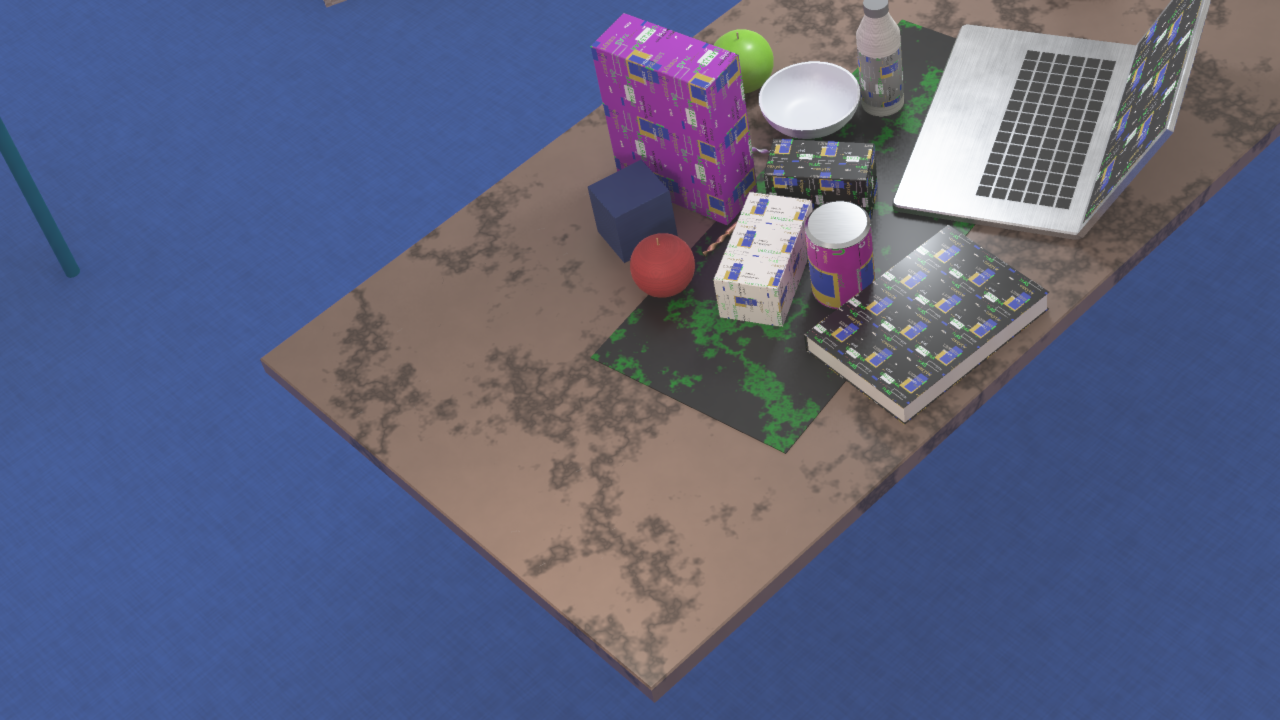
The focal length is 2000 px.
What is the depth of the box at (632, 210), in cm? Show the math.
True size ≈ 8.5 cm
Edge pixels: (613, 173), (646, 236)
Size in pixels = sqrt((646 - 613)^2 + (236 - 173)^2) = 71 px
Depth = focal length * true size / size in pixels = 2000 * 8.5 / 71 = 239.4 cm
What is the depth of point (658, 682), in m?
2.017
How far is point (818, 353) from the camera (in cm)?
225.3
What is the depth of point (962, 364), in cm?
219.7
